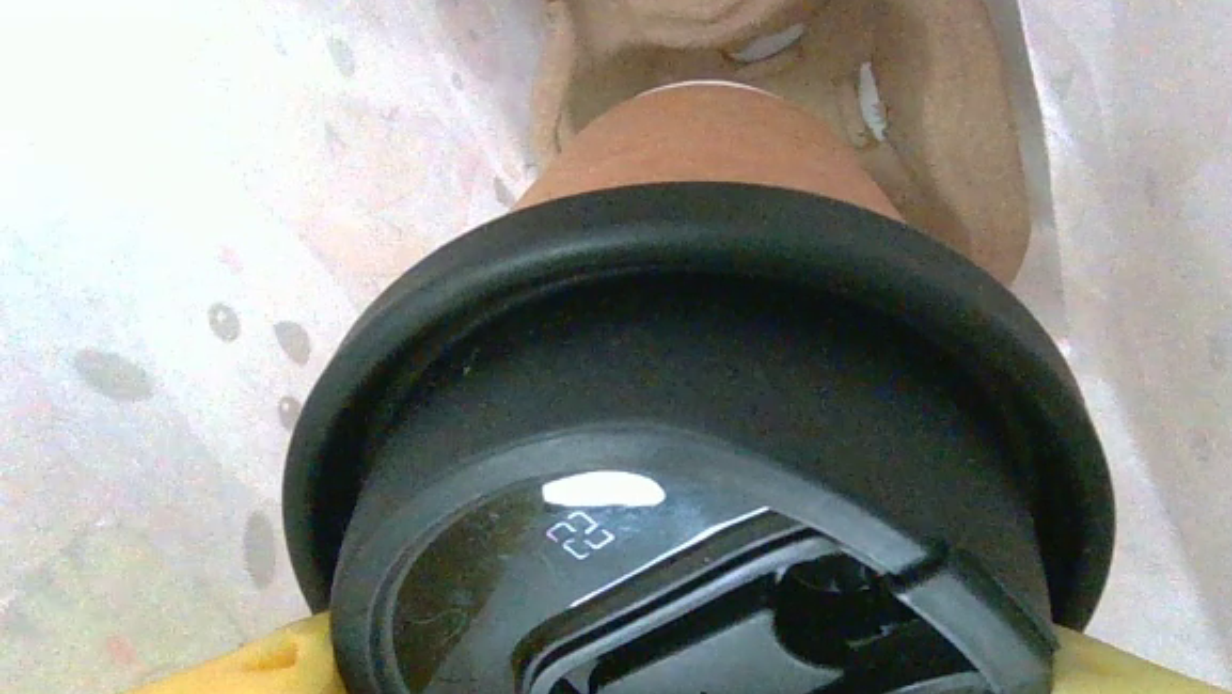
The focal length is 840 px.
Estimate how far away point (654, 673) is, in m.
0.083
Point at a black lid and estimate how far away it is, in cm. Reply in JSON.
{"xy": [705, 487], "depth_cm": 7.1}
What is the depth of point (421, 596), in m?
0.079
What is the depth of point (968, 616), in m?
0.070
